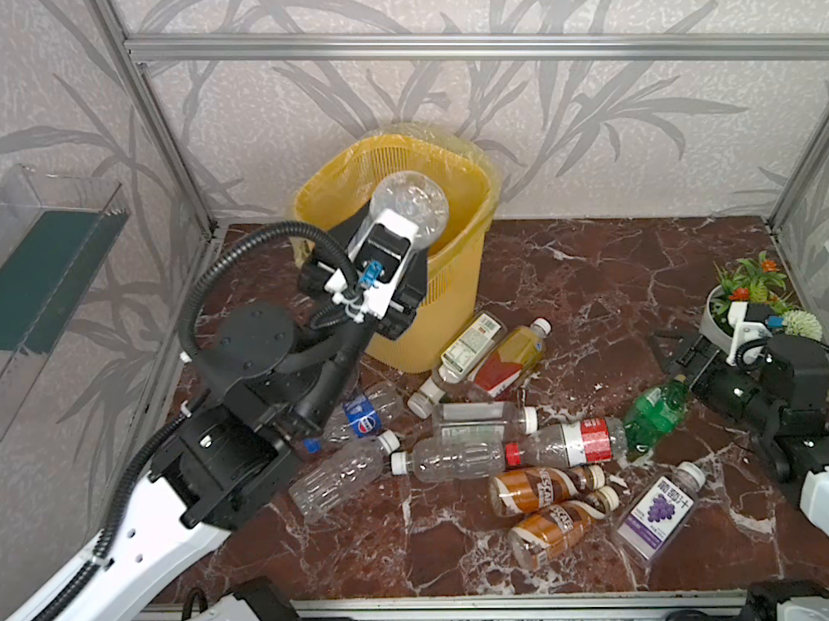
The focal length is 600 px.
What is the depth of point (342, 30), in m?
0.962
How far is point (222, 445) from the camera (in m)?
0.441
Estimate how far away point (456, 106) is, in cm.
107.4
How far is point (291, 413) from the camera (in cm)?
44.0
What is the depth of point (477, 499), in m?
0.876
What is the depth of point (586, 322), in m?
1.078
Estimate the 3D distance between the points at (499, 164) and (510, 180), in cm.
4.9
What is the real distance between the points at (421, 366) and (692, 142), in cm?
66.0
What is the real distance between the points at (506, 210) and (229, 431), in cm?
88.1
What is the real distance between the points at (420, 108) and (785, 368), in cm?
72.5
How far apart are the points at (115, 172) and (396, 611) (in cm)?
79.7
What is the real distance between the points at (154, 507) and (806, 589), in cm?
67.0
